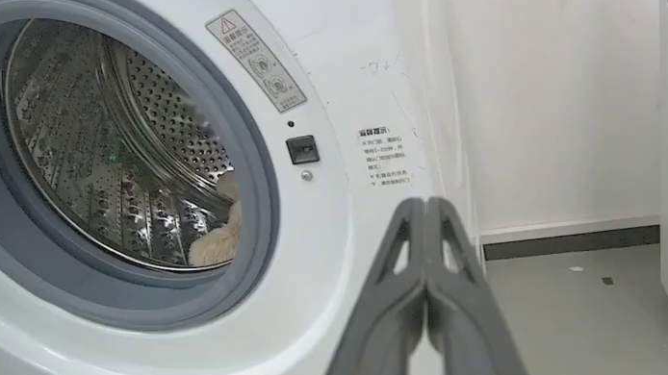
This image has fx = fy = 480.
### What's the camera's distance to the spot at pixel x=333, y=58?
32.3 centimeters

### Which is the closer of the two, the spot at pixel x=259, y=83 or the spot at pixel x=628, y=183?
the spot at pixel x=259, y=83

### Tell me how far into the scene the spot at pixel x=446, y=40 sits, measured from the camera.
70.0 centimeters

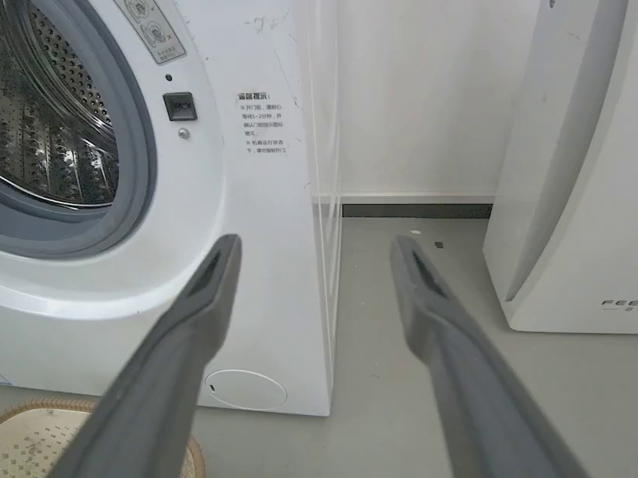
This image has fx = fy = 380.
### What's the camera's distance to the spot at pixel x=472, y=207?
89.5 centimeters

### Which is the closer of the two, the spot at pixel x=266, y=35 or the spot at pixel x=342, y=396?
the spot at pixel x=266, y=35

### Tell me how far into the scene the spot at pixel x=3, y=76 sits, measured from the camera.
57.8 centimeters

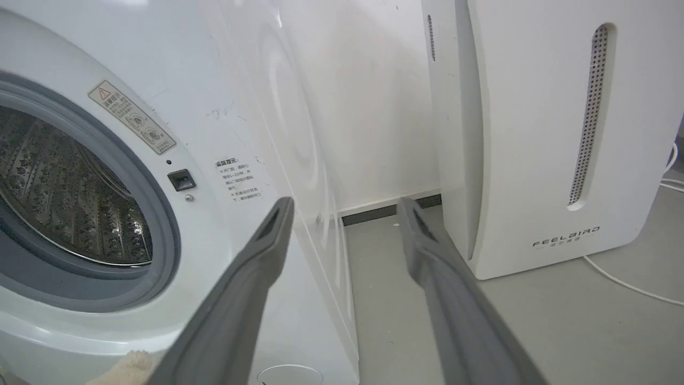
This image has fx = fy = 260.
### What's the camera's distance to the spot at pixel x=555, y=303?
52.5 centimeters

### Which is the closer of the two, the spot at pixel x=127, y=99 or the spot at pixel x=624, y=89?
the spot at pixel x=127, y=99

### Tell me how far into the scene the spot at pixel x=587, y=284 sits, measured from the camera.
53.8 centimeters

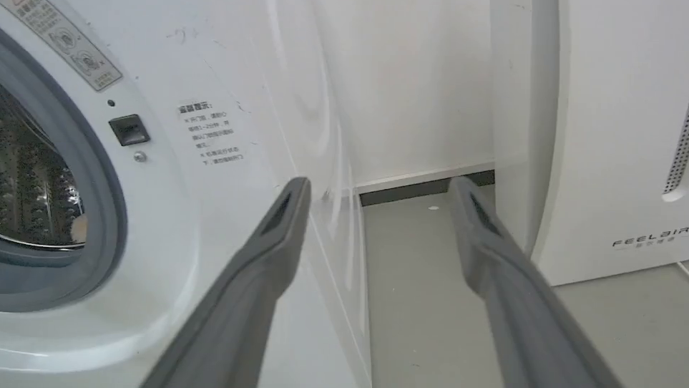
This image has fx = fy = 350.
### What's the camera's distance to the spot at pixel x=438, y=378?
53.8 centimeters

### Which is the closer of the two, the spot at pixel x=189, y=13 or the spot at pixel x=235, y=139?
the spot at pixel x=189, y=13

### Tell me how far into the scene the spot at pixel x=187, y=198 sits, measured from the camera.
30.4 centimeters

